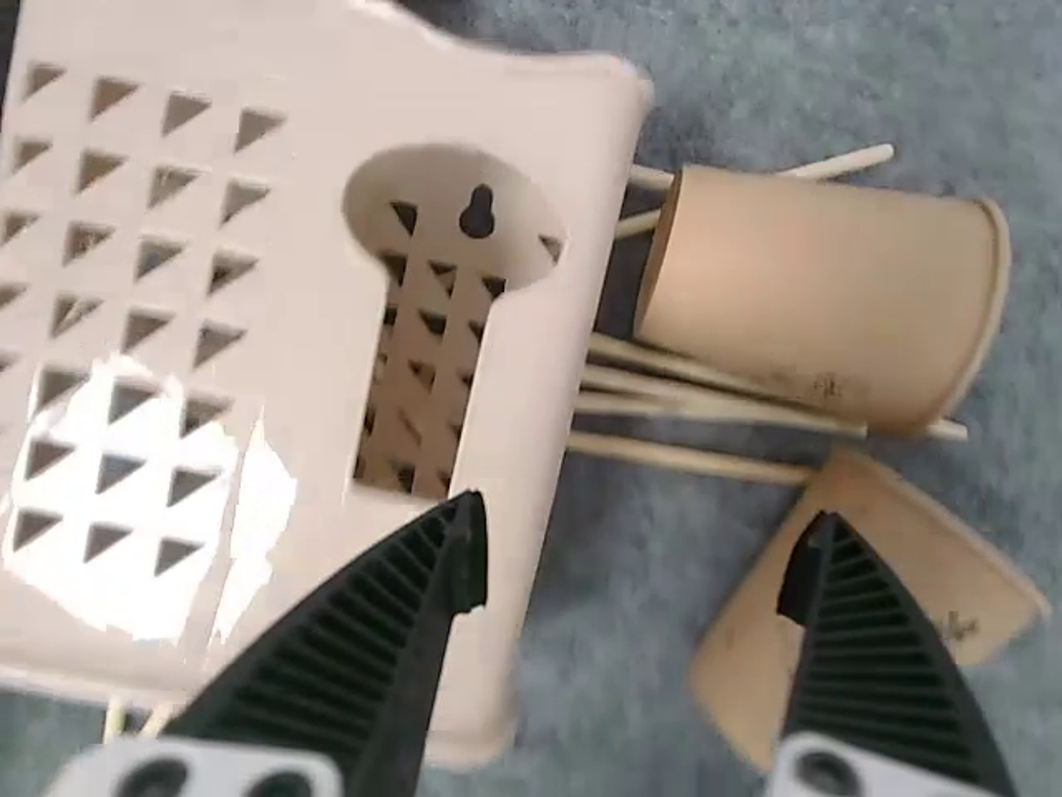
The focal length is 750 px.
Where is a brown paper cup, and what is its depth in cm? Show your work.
Position in the image: (850, 298)
Edge pixels: (808, 404), (836, 185)
Size in pixels = sqrt((836 - 808)^2 + (404 - 185)^2) = 221 px
Physical size ≈ 6.2 cm
Distance from the camera = focal length * physical size / size in pixels = 750 * 6.2 / 221 = 21.0 cm
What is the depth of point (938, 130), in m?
0.268
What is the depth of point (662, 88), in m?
0.259
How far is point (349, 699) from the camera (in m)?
0.087
